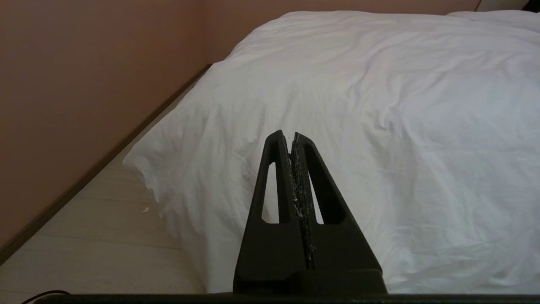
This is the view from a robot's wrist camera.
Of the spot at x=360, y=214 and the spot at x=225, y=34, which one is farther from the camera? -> The spot at x=225, y=34
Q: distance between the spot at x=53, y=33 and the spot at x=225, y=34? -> 1924 millimeters
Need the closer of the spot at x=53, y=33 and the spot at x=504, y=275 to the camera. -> The spot at x=504, y=275
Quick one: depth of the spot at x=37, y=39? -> 916 millimeters
